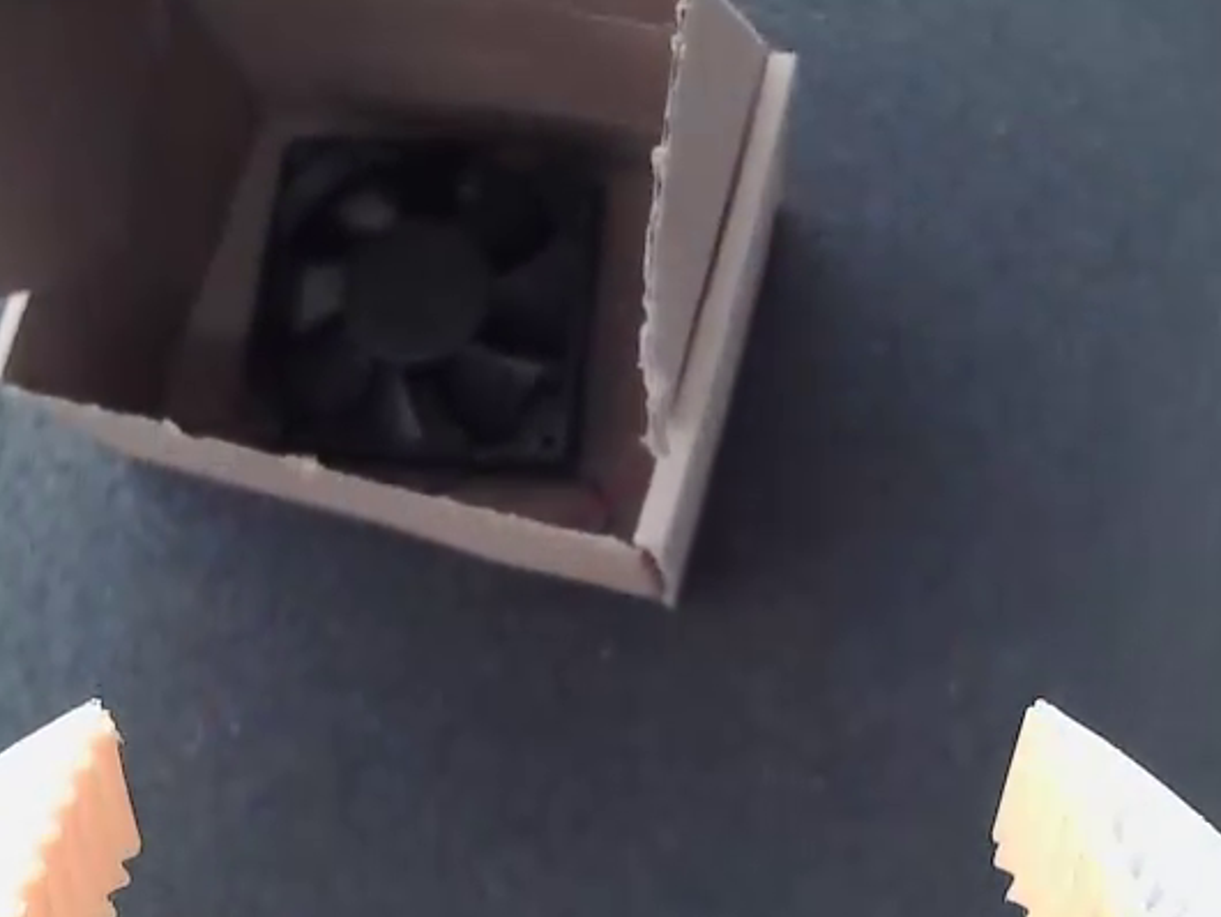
Of the black cooling fan and the box seen at 97,116, the camera is farther from the black cooling fan.
To fit around the black cooling fan, the fingers should spread 94 mm.
